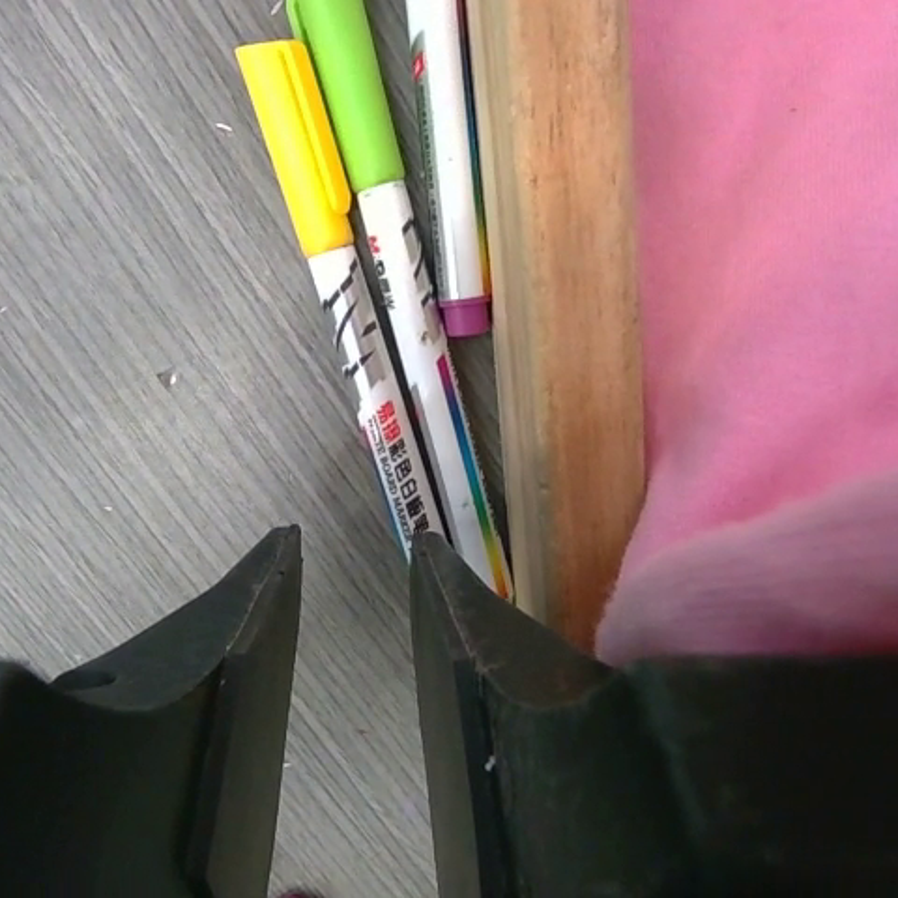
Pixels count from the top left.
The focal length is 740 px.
Operator: Give the distance from the end effector fingertips to the yellow cap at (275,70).
[a] 6 centimetres [b] 9 centimetres
Robot: b
